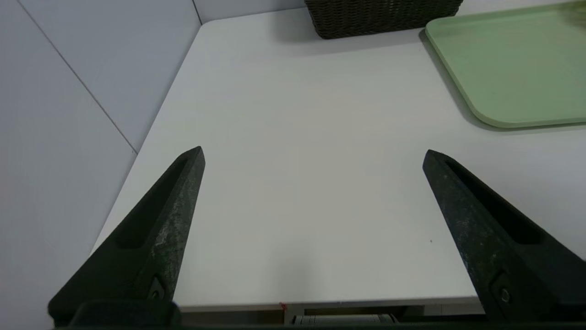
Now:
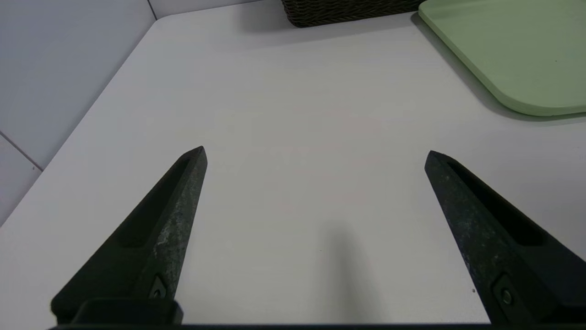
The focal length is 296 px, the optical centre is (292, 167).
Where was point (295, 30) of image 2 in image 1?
[321, 41]
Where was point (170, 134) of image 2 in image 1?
[225, 130]
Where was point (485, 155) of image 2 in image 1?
[456, 155]
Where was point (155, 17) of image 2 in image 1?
[201, 22]
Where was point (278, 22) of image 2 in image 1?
[306, 33]
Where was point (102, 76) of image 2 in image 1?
[165, 79]
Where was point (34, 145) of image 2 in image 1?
[129, 135]
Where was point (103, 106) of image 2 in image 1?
[169, 104]
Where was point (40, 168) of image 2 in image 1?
[133, 153]
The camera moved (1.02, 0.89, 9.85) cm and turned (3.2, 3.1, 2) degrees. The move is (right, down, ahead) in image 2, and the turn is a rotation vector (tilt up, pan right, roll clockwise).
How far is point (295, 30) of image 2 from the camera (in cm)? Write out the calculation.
Same point in image 1: (321, 41)
Lens distortion: small
Without the rotation = (321, 41) rotated by (-3.2, -3.1, -2) degrees = (300, 60)
Parallax in y = 60 − 30 = 30 px
Pixels from centre = 60 − 167 = -107 px
Depth = (focal length × move down − pixels from centre × move ahead) ÷ parallax = (296 × 0.89 − (-107) × 9.85) ÷ 30 = (263.44 − (-1053.95)) ÷ 30 = 1317.39 ÷ 30 = 43.9 cm
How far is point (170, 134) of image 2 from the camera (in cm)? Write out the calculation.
Same point in image 1: (225, 130)
Lens distortion: small
Without the rotation = (225, 130) rotated by (-3.2, -3.1, -2) degrees = (207, 149)
Parallax in x = 207 − 170 = 37 px
Pixels from centre = 207 − 292 = -85 px
Depth = (focal length × move right − pixels from centre × move ahead) ÷ parallax = (296 × 1.02 − (-85) × 9.85) ÷ 37 = (301.92 − (-837.25)) ÷ 37 = 1139.17 ÷ 37 = 30.8 cm
